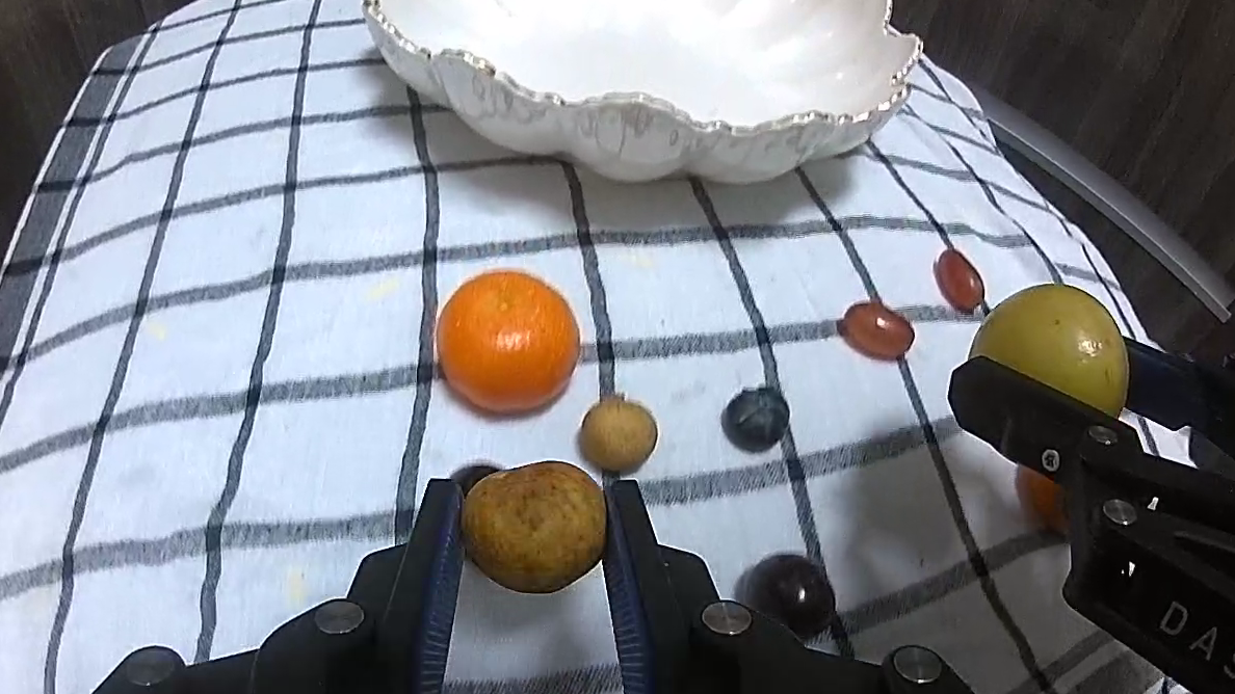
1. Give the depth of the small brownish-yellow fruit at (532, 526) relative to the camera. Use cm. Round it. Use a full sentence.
Looking through the camera, the small brownish-yellow fruit at (532, 526) is about 11 cm away.
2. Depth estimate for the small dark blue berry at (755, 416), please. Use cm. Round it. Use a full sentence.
The z-distance from the camera to the small dark blue berry at (755, 416) is 19 cm.
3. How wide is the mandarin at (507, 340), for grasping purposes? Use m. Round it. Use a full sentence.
The width across the mandarin at (507, 340) works out to 0.04 m.
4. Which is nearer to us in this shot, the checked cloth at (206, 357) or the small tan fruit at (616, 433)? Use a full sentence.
Between the checked cloth at (206, 357) and the small tan fruit at (616, 433), the one that comes first in depth is the small tan fruit.
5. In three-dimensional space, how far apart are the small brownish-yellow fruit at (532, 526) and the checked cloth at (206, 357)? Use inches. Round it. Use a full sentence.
The small brownish-yellow fruit at (532, 526) and the checked cloth at (206, 357) sit about 6 in from each other.
